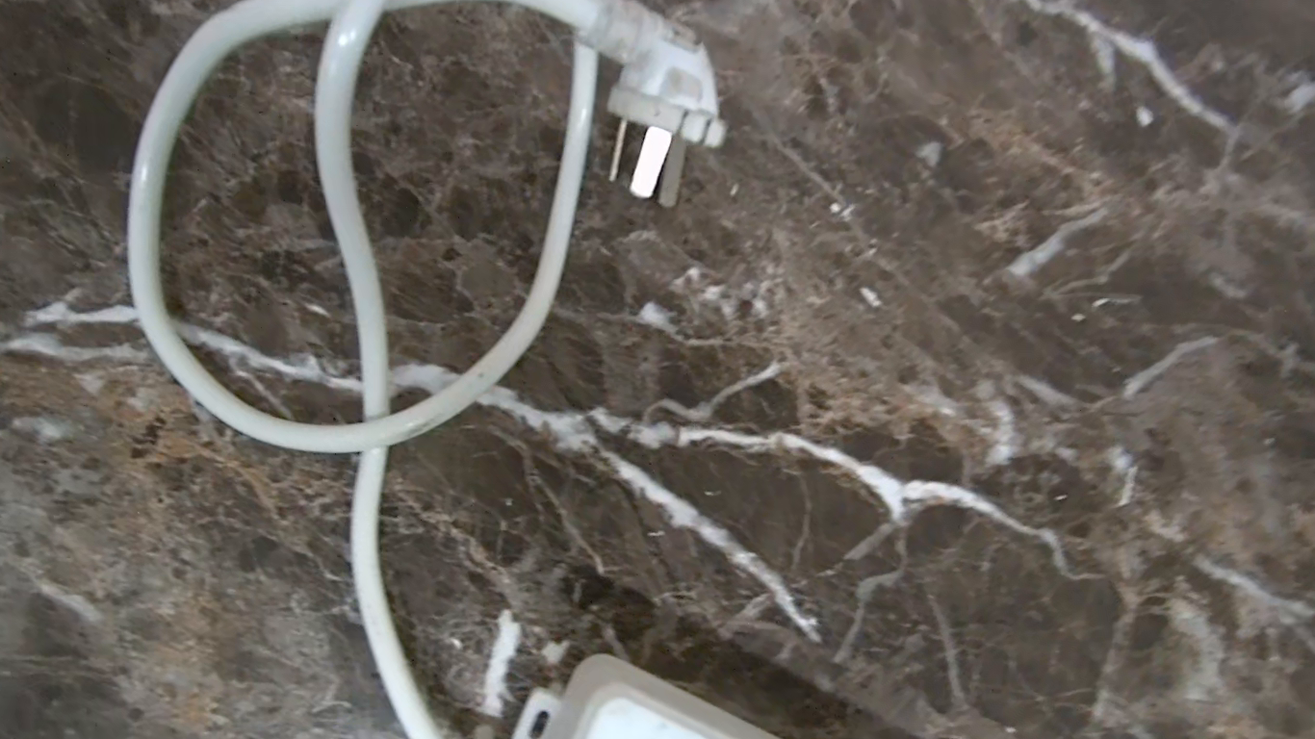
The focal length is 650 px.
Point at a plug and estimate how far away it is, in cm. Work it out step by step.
Pixel: (663, 99)
Edge pixels: (636, 2), (677, 199)
Size in pixels = sqrt((677 - 636)**2 + (199 - 2)**2) = 201 px
Actual size ~ 5.1 cm
Distance from the camera = focal length * actual size / size in pixels = 650 * 5.1 / 201 = 16.5 cm
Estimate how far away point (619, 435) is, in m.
0.186
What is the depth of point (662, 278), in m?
0.191
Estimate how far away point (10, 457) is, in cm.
16.3
